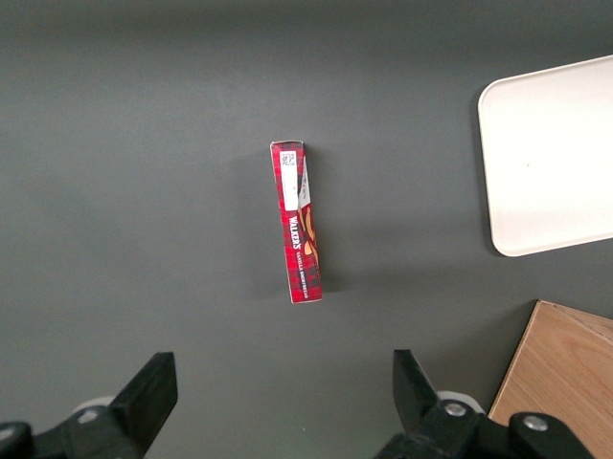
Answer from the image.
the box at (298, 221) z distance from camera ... 18.6 inches
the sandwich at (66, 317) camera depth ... no sandwich in this image
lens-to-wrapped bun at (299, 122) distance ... not found
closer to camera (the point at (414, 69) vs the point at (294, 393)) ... the point at (414, 69)
